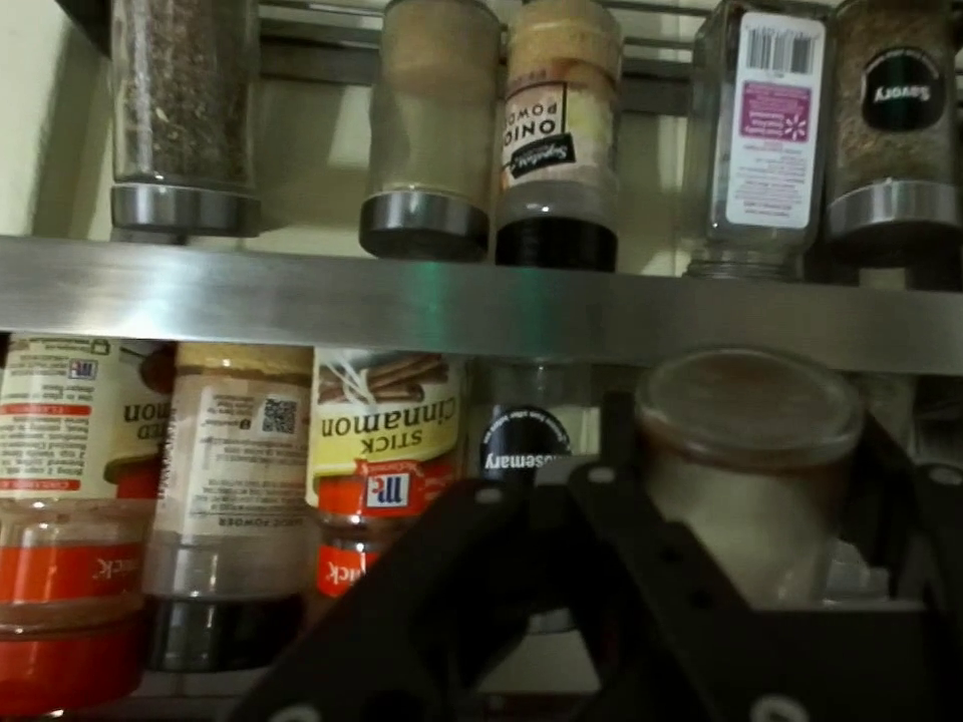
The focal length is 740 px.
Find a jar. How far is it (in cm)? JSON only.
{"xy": [746, 531], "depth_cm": 14.2}
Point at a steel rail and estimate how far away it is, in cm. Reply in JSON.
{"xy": [486, 307], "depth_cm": 19.5}
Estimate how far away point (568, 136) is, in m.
0.247
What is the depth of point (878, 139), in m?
0.238
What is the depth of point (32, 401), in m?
0.204
